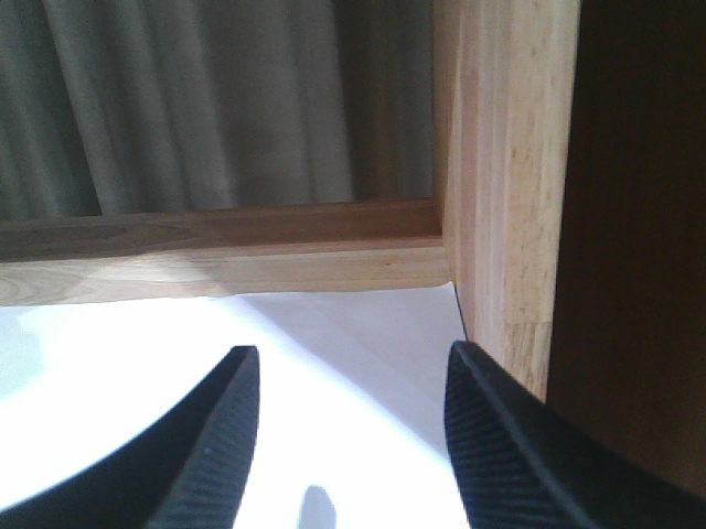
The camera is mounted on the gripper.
Q1. Can you tell if the paper at (332,332) is closer to the camera than point (226,169)? Write 1 for yes and 0 for no.
A1. 1

Q2. what is distance of point (56,150) to the camera
Give it in centimeters. Number only.
A2. 58.9

Q3. Along the viewing direction, how far away is point (482,303), in centimeters? Number only.
A3. 22.9

Q4. Estimate the distance between the camera and point (412,262). Give it in centimeters. Number only.
A4. 35.6

Q5. Depth reading at point (65,227), in centimeters? Number only.
A5. 45.7

Q6. Please report how much more distance separates the camera from point (319,220) than from point (61,501). Give it in centimeters. Number only.
A6. 36.5

Q7. Taking depth into account, what's the distance between the paper at (332,332) and point (61,501), in centimeters? Number only.
A7. 23.6

Q8. How distant is point (56,150) from point (319,220), in centimeters? Number only.
A8. 34.1

